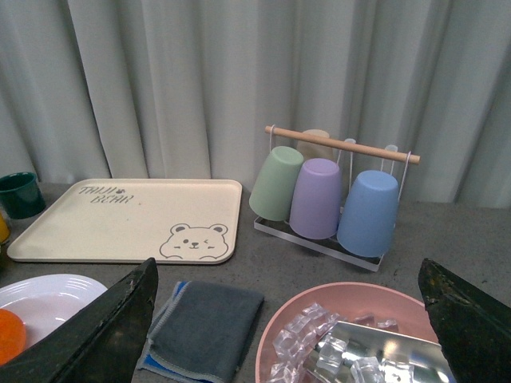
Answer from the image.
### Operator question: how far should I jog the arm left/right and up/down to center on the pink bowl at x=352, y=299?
Move the gripper 9.7cm right and 20.3cm down.

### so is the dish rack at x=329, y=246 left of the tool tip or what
No.

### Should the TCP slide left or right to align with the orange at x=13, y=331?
I'd say left.

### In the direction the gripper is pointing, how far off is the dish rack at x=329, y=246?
About 33.7cm, forward only.

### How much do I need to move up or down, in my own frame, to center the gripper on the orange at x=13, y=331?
That's 24.8cm down, gripper frame.

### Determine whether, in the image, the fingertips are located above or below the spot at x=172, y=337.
In the image, the fingertips are above the spot at x=172, y=337.

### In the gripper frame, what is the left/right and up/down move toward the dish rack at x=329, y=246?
It's 11.2cm right and 26.7cm down.

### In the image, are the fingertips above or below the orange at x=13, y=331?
In the image, the fingertips are above the orange at x=13, y=331.

